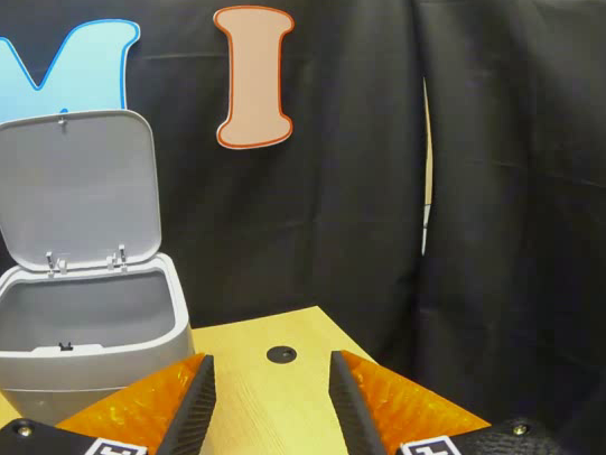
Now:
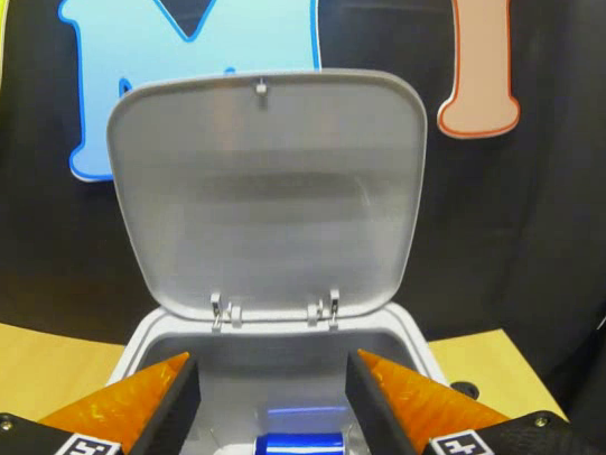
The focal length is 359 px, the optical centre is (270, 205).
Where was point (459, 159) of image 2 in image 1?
[243, 166]
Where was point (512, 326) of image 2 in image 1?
[325, 303]
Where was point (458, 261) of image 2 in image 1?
[254, 247]
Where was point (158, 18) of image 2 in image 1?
[18, 71]
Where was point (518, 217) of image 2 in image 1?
[301, 208]
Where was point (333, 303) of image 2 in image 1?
[121, 254]
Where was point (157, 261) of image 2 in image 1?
[12, 232]
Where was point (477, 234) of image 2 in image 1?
[265, 224]
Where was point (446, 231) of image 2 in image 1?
[236, 222]
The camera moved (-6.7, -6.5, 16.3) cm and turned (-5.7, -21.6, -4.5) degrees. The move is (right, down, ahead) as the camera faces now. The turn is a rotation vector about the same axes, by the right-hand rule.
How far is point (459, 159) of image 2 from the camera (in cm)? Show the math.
Same point in image 1: (243, 166)
Lens distortion: too large to triangulate
Estimated depth: about 41.9 cm
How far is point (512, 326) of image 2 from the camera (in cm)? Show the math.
Same point in image 1: (325, 303)
Lens distortion: too large to triangulate
Estimated depth: about 53.0 cm
